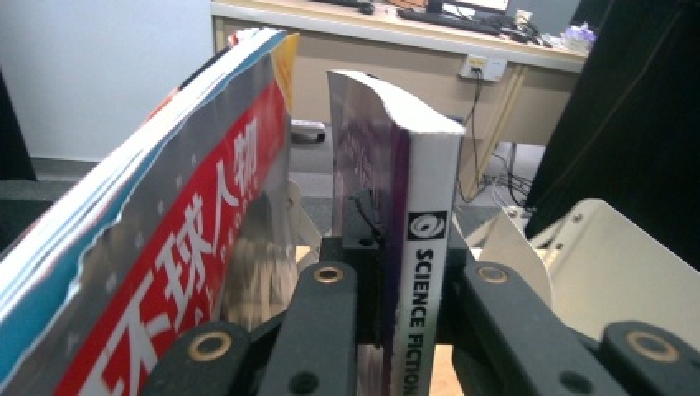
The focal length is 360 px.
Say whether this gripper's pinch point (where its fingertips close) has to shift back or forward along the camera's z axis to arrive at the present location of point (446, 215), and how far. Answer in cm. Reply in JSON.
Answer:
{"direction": "back", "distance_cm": 5.3}

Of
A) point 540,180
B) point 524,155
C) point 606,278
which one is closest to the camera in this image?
point 606,278

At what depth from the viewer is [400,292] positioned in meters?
0.07

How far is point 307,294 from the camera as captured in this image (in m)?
0.07

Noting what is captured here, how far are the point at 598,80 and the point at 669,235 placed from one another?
589 millimetres

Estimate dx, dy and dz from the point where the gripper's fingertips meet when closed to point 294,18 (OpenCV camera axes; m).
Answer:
(-0.202, -0.623, 1.110)

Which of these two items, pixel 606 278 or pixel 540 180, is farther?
pixel 540 180

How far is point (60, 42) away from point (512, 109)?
173.4cm

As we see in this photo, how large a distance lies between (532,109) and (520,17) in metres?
0.53

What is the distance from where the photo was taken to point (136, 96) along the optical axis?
132.8 cm

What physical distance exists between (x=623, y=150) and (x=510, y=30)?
27.01 inches

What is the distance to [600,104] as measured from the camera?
126.1cm

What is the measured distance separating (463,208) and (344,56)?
0.92 m

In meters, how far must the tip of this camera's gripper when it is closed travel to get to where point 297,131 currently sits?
1.88

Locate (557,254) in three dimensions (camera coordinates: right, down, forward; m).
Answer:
(0.211, 0.058, 0.365)

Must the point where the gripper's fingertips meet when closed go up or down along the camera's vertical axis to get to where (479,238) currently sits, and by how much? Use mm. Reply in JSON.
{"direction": "down", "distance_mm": 31}

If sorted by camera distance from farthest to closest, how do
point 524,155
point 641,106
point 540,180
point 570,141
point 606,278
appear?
1. point 524,155
2. point 540,180
3. point 570,141
4. point 641,106
5. point 606,278

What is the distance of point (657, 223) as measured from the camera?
1.26 m

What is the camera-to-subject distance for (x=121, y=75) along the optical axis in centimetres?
127.3

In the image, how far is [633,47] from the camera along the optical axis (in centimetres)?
116.7

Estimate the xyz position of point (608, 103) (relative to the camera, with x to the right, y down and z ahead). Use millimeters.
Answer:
(903, -334, 1245)

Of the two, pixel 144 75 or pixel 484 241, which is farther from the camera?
pixel 144 75

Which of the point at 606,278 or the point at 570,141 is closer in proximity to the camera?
the point at 606,278

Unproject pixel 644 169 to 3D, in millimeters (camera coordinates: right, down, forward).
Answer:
(1087, -108, 1314)

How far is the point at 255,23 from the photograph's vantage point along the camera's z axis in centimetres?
122.4

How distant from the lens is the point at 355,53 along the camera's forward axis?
1.34 meters

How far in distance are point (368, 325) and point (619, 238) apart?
1.072ft
